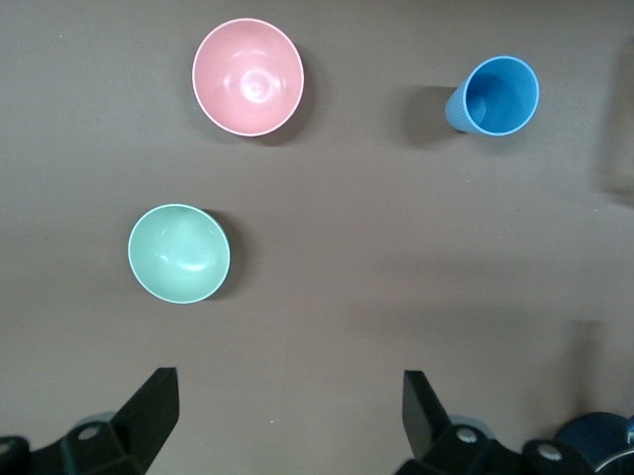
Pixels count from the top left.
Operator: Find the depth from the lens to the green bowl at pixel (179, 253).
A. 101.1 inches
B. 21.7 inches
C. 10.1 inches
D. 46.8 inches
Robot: B. 21.7 inches
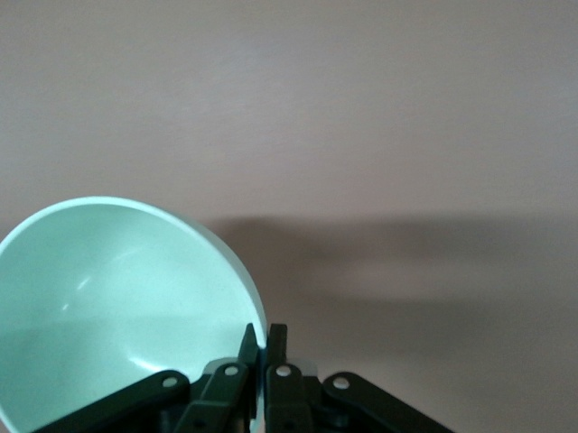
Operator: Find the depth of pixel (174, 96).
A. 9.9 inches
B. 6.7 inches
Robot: A. 9.9 inches
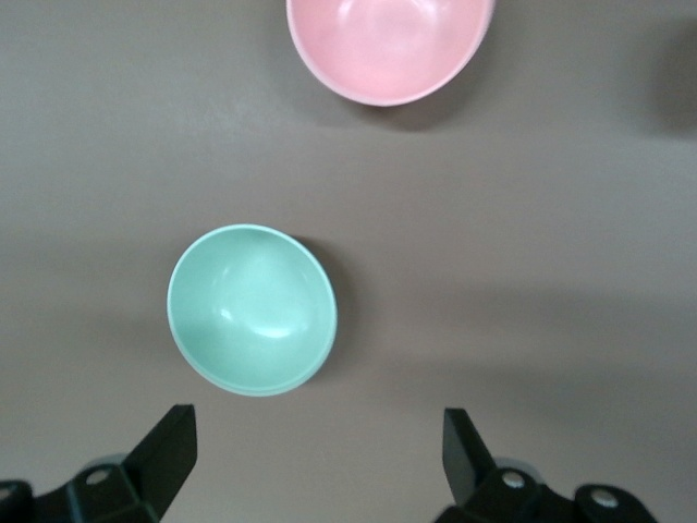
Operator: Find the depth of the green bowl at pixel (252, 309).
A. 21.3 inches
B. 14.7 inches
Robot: B. 14.7 inches
